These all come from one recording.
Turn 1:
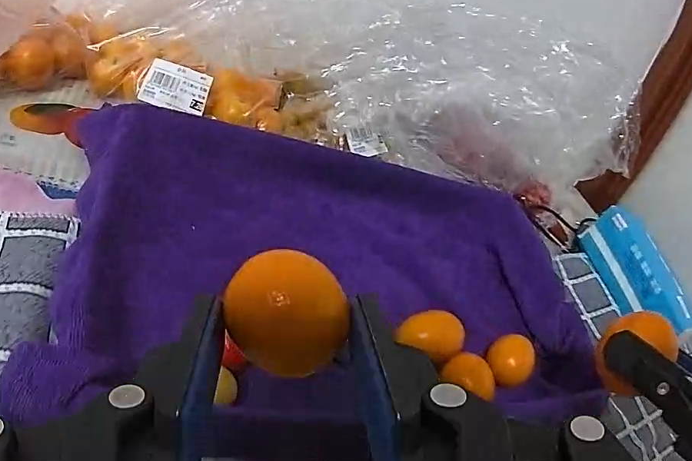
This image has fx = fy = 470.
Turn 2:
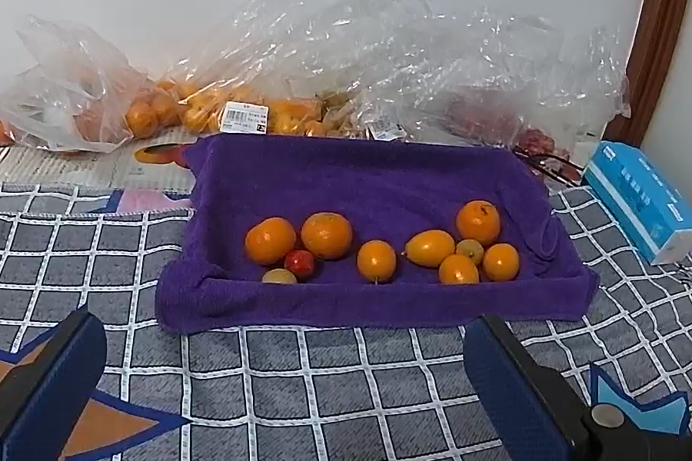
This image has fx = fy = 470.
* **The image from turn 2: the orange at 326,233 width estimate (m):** 0.043
